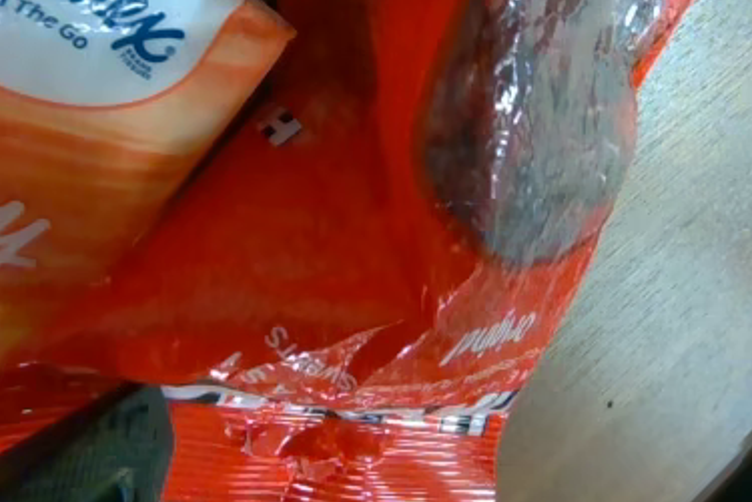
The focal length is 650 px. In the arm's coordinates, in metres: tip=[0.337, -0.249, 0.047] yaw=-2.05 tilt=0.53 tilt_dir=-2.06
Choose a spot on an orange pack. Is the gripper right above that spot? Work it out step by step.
Orange pack: pixel (53, 51)
Where the gripper would land: (437, 370)
Error right in the picture ≈ -0.039 m
Error up in the picture ≈ 0.052 m
Picture right, in the arm's axes = (cos(yaw), sin(yaw)) = (cos(-2.05), sin(-2.05)) = (-0.461, -0.887)
Picture up, in the arm's axes = (-sin(yaw), cos(yaw)) = (0.887, -0.461)
Move = error right * picture right + error up * picture up = -0.039 * (-0.461, -0.887) + 0.052 * (0.887, -0.461) = (0.064, 0.011) m
Target = tip + move = (0.337, -0.249) + (0.064, 0.011) = (0.401, -0.238) m
Distance to move = sqrt(0.064^2 + 0.011^2) = 0.065 m
Lined up (within 0.02 m)? 0.065 >= 0.02, so no
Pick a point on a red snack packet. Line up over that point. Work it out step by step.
Red snack packet: pixel (345, 284)
Where the gripper would land: (437, 370)
Error right in the picture ≈ -0.011 m
Error up in the picture ≈ 0.016 m
Picture right, in the arm's axes = (cos(yaw), sin(yaw)) = (cos(-2.05), sin(-2.05)) = (-0.461, -0.887)
Picture up, in the arm's axes = (-sin(yaw), cos(yaw)) = (0.887, -0.461)
Move = error right * picture right + error up * picture up = -0.011 * (-0.461, -0.887) + 0.016 * (0.887, -0.461) = (0.019, 0.002) m
Target = tip + move = (0.337, -0.249) + (0.019, 0.002) = (0.356, -0.247) m
Distance to move = sqrt(0.019^2 + 0.002^2) = 0.019 m
Lined up to begin with (within 0.02 m)? 0.019 < 0.02, so yes
